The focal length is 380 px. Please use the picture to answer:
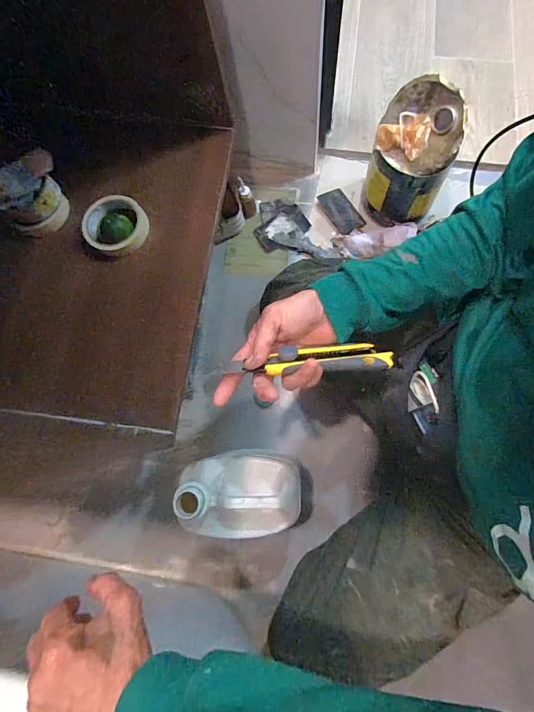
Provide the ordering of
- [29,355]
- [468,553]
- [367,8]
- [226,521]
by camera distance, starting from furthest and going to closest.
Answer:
[367,8], [29,355], [226,521], [468,553]

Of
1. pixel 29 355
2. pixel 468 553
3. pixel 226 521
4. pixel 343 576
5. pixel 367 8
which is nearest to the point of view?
pixel 468 553

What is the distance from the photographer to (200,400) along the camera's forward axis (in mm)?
828

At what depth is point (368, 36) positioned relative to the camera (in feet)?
3.092

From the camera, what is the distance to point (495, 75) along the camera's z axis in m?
0.918

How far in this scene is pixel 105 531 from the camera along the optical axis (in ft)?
2.658

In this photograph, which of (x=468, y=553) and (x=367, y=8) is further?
(x=367, y=8)

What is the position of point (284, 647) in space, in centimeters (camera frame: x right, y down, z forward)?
(2.7, 36.3, 55.2)

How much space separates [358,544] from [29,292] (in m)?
0.660

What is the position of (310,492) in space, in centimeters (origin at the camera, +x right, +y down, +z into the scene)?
(8.8, 24.8, 77.4)

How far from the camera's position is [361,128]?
2.910ft

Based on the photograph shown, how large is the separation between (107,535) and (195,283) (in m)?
0.516

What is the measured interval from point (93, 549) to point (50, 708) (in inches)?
19.58

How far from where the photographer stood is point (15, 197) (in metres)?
0.576

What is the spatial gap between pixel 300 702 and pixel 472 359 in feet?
1.120

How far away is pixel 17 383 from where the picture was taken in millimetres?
688

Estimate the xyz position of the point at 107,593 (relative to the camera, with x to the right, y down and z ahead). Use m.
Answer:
(-0.142, 0.209, 0.398)

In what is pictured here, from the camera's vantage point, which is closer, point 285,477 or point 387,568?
point 387,568

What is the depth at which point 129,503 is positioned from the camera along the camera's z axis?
821 millimetres

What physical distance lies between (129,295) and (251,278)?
262mm

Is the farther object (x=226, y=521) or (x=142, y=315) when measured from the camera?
(x=142, y=315)

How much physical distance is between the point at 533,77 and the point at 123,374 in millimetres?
1295

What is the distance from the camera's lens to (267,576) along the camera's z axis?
30.82 inches
